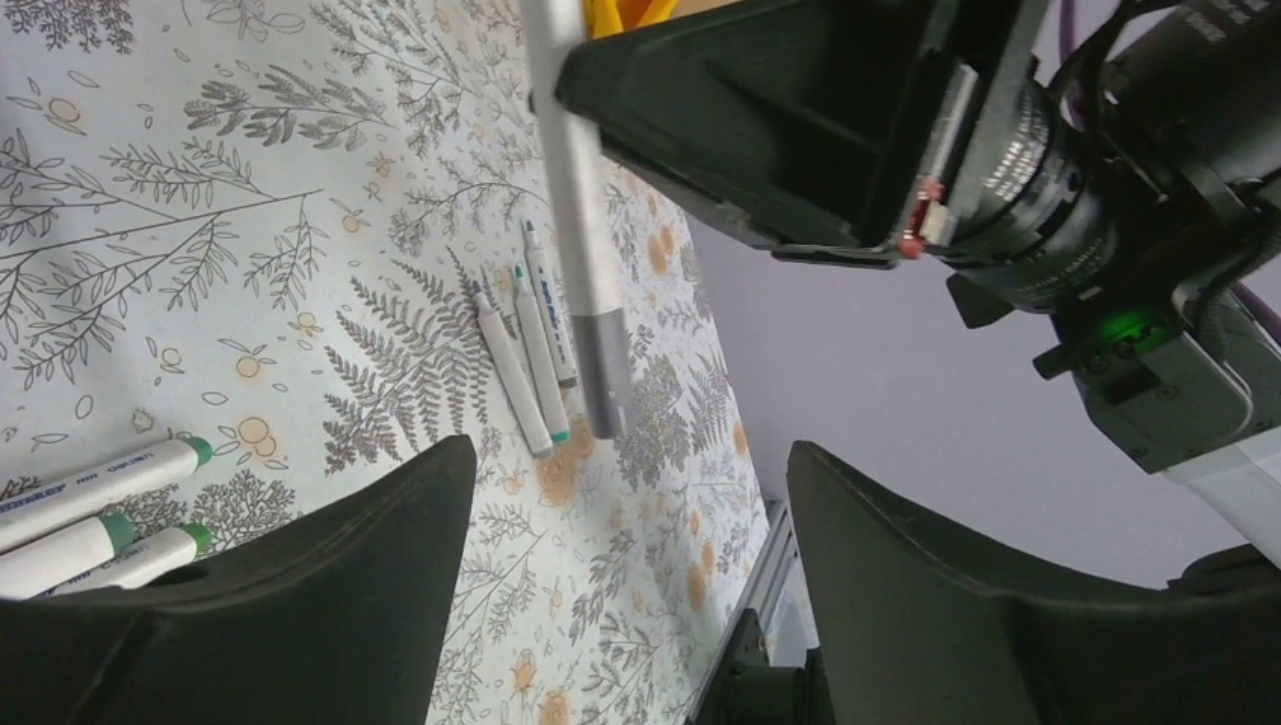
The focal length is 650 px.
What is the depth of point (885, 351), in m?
0.732
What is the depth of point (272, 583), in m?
0.069
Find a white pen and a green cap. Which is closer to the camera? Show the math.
White pen: pixel (514, 381), depth ≈ 37.5 cm
Green cap: pixel (198, 532), depth ≈ 20.8 cm
Comparison: 20.8 < 37.5
Closer: green cap
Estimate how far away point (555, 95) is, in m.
0.135
